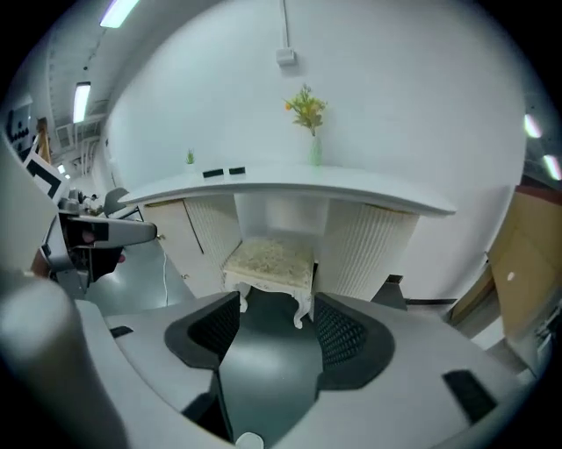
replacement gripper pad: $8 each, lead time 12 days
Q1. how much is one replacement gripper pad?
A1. One replacement gripper pad is $8.

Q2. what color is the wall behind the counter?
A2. The wall is white.

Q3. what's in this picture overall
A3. A fisheye view from a gripper camera shows a long white counter with fluted supports, an ornate stool under it and a vase of flowers on top, against a white wall.

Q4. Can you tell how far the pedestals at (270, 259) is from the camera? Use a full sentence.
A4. The depth of the pedestals at (270, 259) is 51.8 centimeters.

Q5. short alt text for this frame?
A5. Wrist-cam view of white vanity and stool

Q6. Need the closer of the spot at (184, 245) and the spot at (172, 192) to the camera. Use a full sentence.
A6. In this photo, of the spot at (184, 245) and the spot at (172, 192), the one closer to the camera is the spot at (172, 192).

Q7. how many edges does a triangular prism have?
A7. A triangular prism has 9 edges.

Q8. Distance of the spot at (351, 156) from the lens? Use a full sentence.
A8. The camera is separated from the spot at (351, 156) by 56.6 centimeters.

